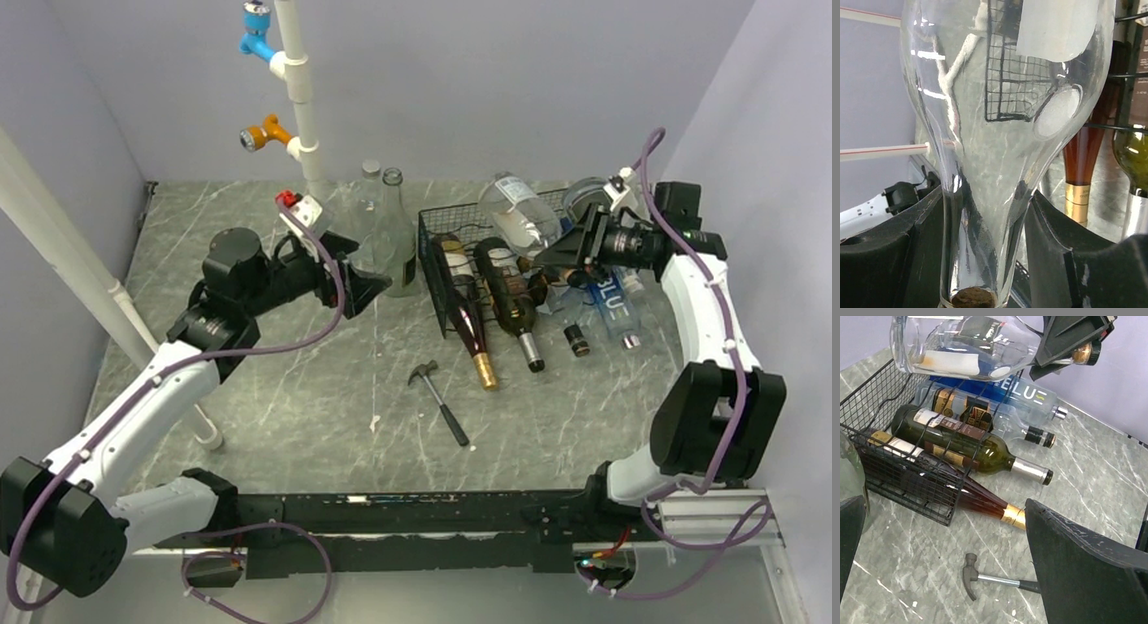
Is my end effector aligned on the bottle at x=965, y=348 inside 4 centimeters? -> No.
Distance, please: fingertips to the rack at x=902, y=477. (in cm) -> Roughly 29.1 centimeters.
The bottle at x=965, y=348: how far in front of the fingers, along the direction the hand points (cm)? -> That'd be 27.3 centimeters.
